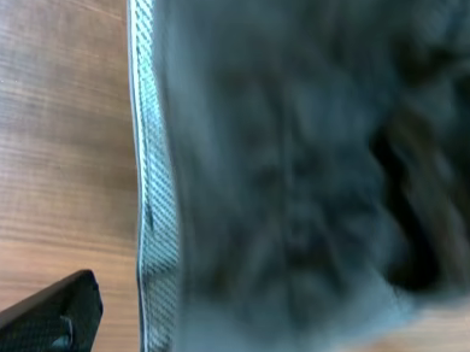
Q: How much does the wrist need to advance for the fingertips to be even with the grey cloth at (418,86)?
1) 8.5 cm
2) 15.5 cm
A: 1
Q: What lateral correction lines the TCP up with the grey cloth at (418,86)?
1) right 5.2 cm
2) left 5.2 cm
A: 1
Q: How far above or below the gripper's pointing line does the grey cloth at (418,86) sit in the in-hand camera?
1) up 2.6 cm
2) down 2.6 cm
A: 1
